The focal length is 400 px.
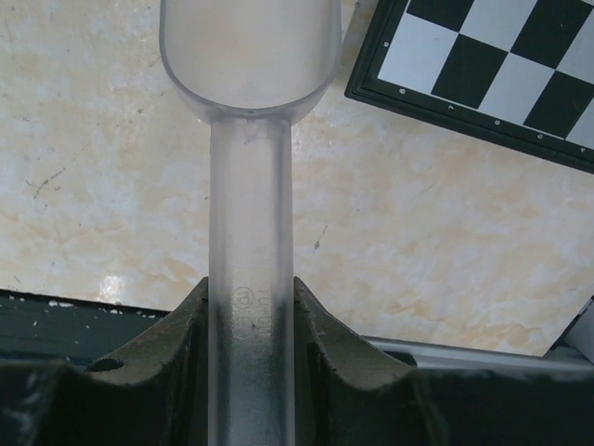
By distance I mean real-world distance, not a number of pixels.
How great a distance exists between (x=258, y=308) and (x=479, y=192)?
26.1 cm

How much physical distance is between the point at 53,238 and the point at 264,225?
0.228m

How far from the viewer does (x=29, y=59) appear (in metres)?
0.217

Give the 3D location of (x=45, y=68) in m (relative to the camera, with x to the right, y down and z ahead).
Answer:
(-0.145, -0.090, 0.220)

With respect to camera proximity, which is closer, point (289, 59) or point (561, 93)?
point (289, 59)

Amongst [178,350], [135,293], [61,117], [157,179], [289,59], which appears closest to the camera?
[178,350]

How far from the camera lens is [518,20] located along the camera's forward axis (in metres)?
0.239

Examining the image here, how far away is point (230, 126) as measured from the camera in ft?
0.385

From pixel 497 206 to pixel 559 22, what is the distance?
0.134 metres

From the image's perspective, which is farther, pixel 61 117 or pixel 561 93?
pixel 561 93

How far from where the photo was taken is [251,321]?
11.1cm

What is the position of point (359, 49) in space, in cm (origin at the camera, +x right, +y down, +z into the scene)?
(3.8, -10.6, 25.0)

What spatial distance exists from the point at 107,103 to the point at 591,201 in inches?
14.80

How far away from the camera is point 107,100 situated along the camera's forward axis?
0.235 metres

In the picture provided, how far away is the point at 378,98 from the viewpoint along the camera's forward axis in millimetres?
246

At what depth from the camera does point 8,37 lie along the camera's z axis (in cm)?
20.9

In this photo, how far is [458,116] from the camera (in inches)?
10.31

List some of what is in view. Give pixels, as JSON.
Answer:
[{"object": "clear plastic scoop", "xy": [250, 167]}]
